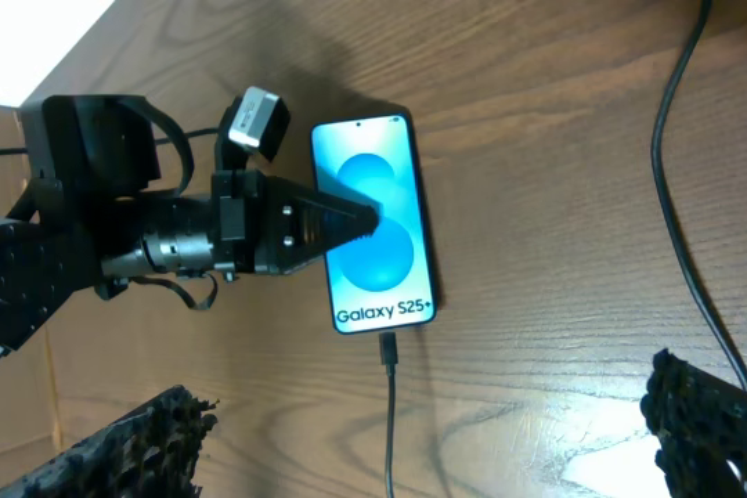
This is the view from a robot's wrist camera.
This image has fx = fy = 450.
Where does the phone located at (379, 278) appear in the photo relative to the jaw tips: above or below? above
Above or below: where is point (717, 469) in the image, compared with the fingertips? below
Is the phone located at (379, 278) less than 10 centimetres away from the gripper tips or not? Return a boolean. false
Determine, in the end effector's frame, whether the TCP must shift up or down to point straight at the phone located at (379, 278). down
